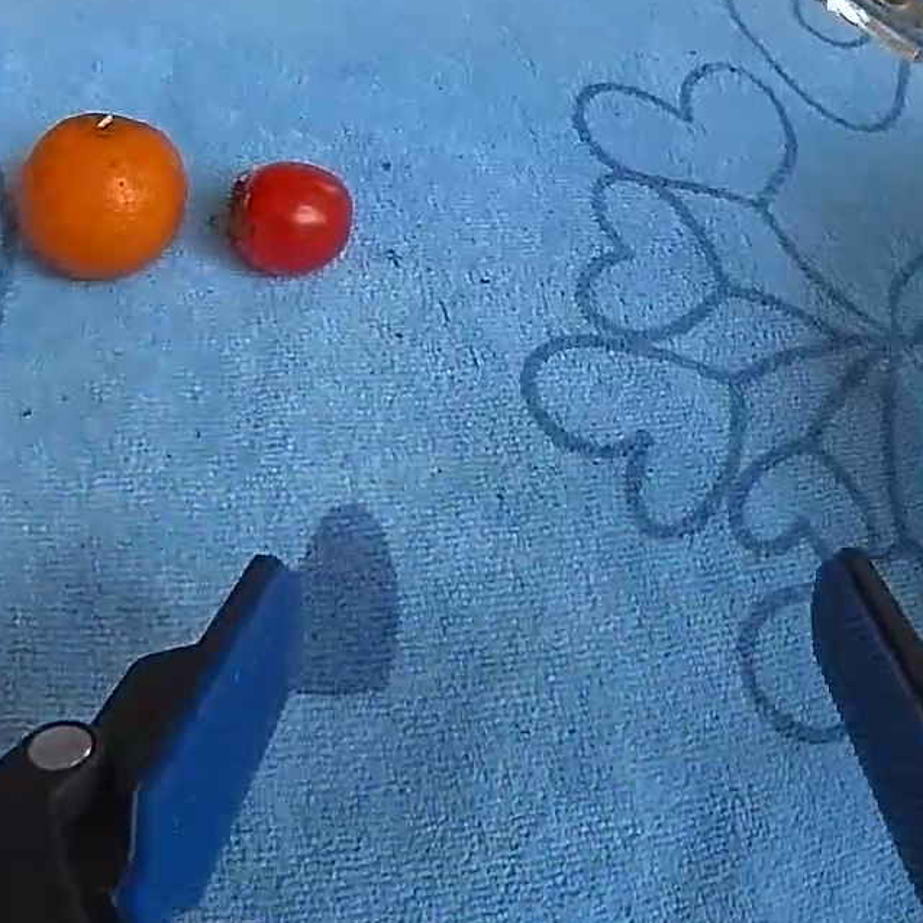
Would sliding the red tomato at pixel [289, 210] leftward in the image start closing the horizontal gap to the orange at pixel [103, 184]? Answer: Yes
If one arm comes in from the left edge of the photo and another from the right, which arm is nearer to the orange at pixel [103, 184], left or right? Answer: Left
